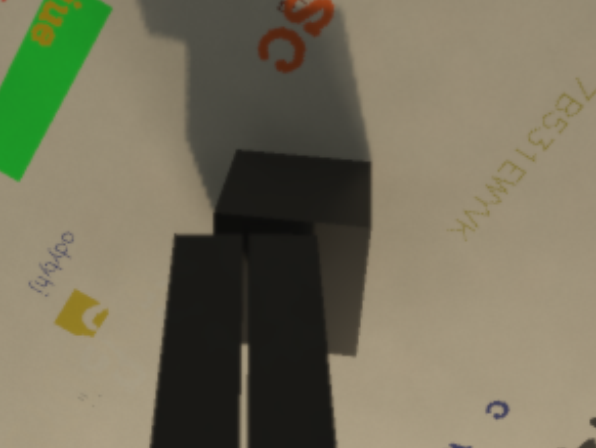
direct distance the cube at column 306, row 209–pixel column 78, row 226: 5.5 cm
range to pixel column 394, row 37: 14.8 cm
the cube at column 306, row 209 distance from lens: 14.1 cm
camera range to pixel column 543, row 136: 15.4 cm
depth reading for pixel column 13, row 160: 16.6 cm
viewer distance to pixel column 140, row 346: 18.5 cm
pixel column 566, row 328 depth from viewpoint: 17.4 cm
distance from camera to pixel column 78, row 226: 17.2 cm
